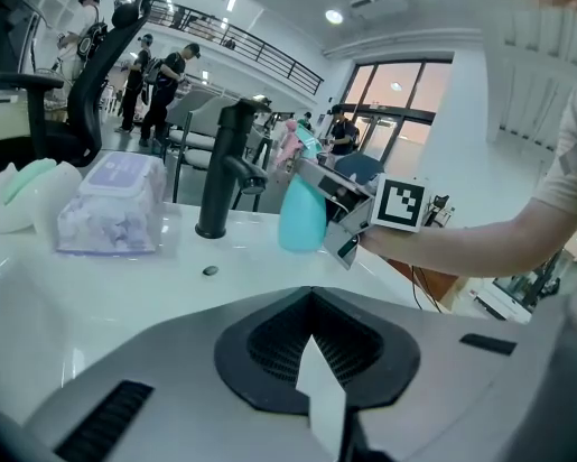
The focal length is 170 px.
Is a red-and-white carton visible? No
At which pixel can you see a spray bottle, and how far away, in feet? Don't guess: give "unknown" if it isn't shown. (x=304, y=216), 0.8 ft
